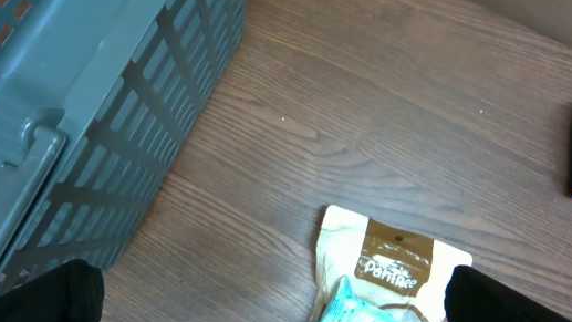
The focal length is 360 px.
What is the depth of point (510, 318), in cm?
7.1
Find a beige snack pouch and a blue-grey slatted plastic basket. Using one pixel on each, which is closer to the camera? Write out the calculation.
Beige snack pouch: pixel (391, 265), depth ≈ 35.5 cm
Blue-grey slatted plastic basket: pixel (75, 44), depth ≈ 42.8 cm
Depths: 35.5 < 42.8
Closer to the camera: beige snack pouch
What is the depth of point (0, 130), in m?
0.404
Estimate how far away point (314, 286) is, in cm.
38.8
